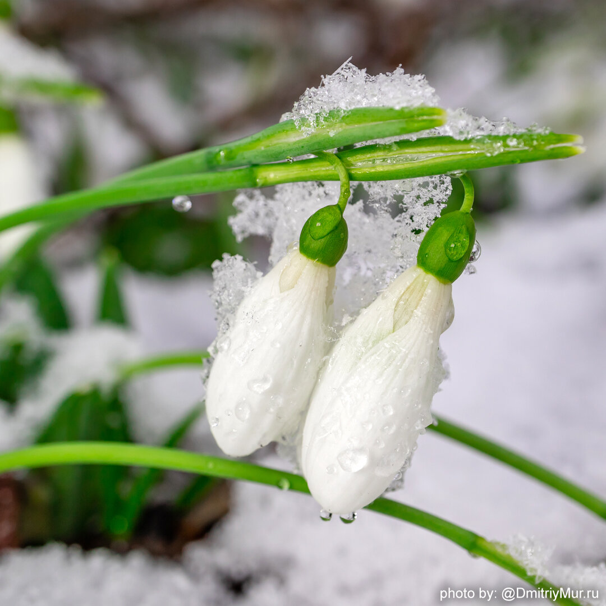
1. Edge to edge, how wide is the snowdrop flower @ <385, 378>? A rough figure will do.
1 centimeter
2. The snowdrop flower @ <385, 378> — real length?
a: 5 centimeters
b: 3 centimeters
b
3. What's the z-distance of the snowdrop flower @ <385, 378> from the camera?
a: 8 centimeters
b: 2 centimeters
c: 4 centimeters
a
